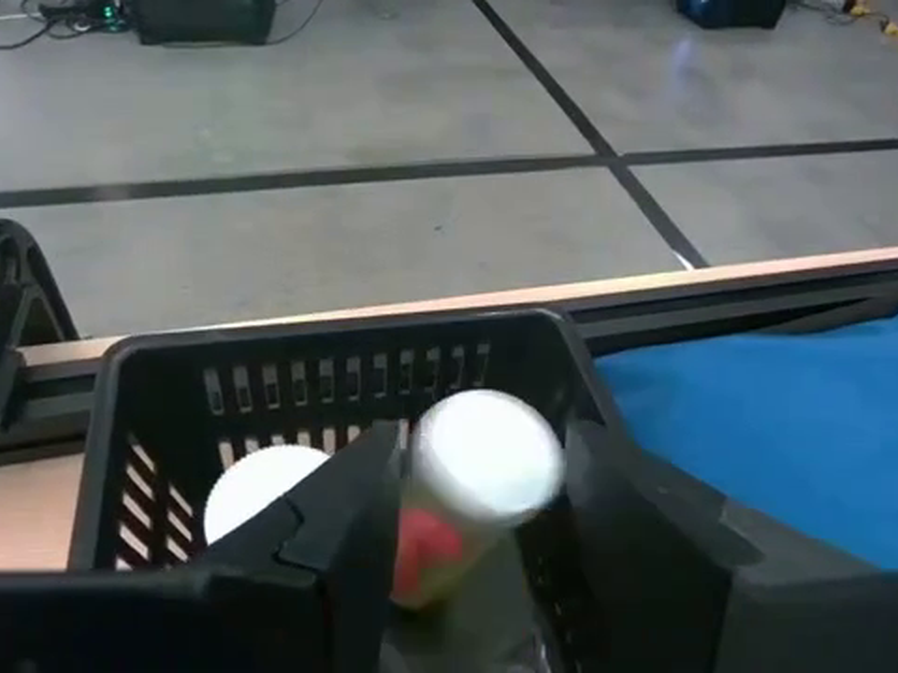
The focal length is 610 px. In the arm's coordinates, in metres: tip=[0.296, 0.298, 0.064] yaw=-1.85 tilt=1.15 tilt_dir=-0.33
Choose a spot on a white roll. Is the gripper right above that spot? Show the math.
White roll: pixel (477, 458)
Spot straight below the gripper: (447, 591)
Error right in the picture ≈ -0.005 m (measured in the arm's xy plane; from this camera angle, the point appears right of the landing spot)
Error up in the picture ≈ -0.010 m (measured in the arm's xy plane; from this camera angle, the point appears above the landing spot)
Picture right, in the arm's axes = (cos(yaw), sin(yaw)) = (cos(-1.85), sin(-1.85)) = (-0.276, -0.961)
Picture up, in the arm's axes = (-sin(yaw), cos(yaw)) = (0.961, -0.276)
Move = error right · picture right + error up · picture up = -0.005 · (-0.276, -0.961) + (-0.010) · (0.961, -0.276) = (-0.008, 0.008) m
Goal = tip + move = (0.296, 0.298) + (-0.008, 0.008) = (0.288, 0.306) m
Length of the move = √((-0.008)² + 0.008²) = 0.011 m
Lined up (within 0.02 m)? 0.011 < 0.02, so yes
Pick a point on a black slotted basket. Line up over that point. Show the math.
Black slotted basket: pixel (163, 430)
Spot straight below the gripper: (447, 591)
Error right in the picture ≈ -0.071 m
Error up in the picture ≈ 0.021 m
Picture right, in the arm's axes = (cos(yaw), sin(yaw)) = (cos(-1.85), sin(-1.85)) = (-0.276, -0.961)
Picture up, in the arm's axes = (-sin(yaw), cos(yaw)) = (0.961, -0.276)
Move = error right · picture right + error up · picture up = -0.071 · (-0.276, -0.961) + 0.021 · (0.961, -0.276) = (0.040, 0.062) m
Goal = tip + move = (0.296, 0.298) + (0.040, 0.062) = (0.336, 0.360) m
Length of the move = √(0.040² + 0.062²) = 0.074 m
Lined up before the move (within 0.02 m)? 0.074 ≥ 0.02, so no
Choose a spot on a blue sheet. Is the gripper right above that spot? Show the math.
Blue sheet: pixel (846, 412)
Spot straight below the gripper: (447, 591)
Error right in the picture ≈ 0.086 m
Error up in the picture ≈ 0.023 m
Picture right, in the arm's axes = (cos(yaw), sin(yaw)) = (cos(-1.85), sin(-1.85)) = (-0.276, -0.961)
Picture up, in the arm's axes = (-sin(yaw), cos(yaw)) = (0.961, -0.276)
Move = error right · picture right + error up · picture up = 0.086 · (-0.276, -0.961) + 0.023 · (0.961, -0.276) = (-0.002, -0.089) m
Goal = tip + move = (0.296, 0.298) + (-0.002, -0.089) = (0.294, 0.209) m
Length of the move = √((-0.002)² + (-0.089)²) = 0.089 m
Lined up (within 0.02 m)? 0.089 ≥ 0.02, so no
